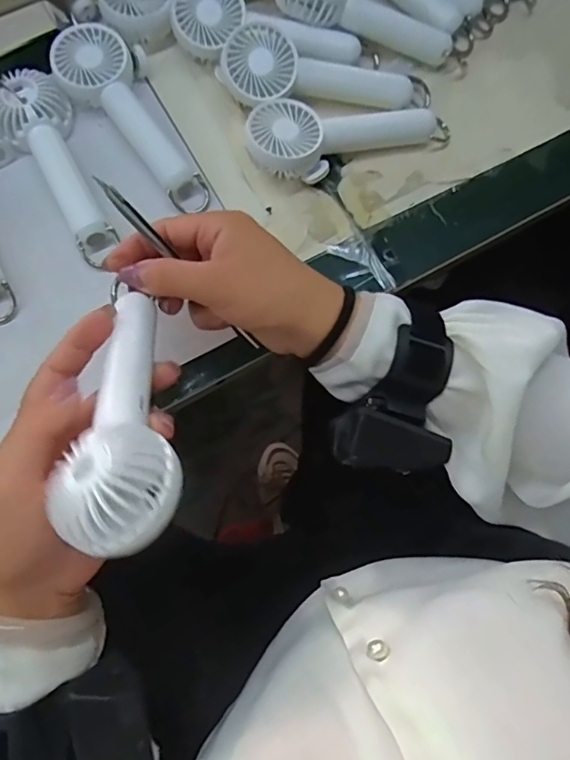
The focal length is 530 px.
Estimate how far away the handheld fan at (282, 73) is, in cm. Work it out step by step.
Endpoints: (227, 39), (405, 107)
Real size ≈ 15.1 cm
Size in pixels = √((405 - 227)² + (107 - 39)²) = 191 px
Distance from the camera = focal length · real size / size in pixels = 530 · 15.1 / 191 = 41.9 cm
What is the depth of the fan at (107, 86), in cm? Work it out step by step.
Endpoints: (73, 24), (186, 213)
Real size ≈ 16.6 cm
Size in pixels = √((186 - 73)² + (213 - 24)²) = 220 px
Distance from the camera = focal length · real size / size in pixels = 530 · 16.6 / 220 = 40.0 cm
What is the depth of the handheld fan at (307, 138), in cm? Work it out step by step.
Endpoints: (246, 120), (434, 134)
Real size ≈ 14.5 cm
Size in pixels = √((434 - 246)² + (134 - 120)²) = 189 px
Distance from the camera = focal length · real size / size in pixels = 530 · 14.5 / 189 = 40.7 cm
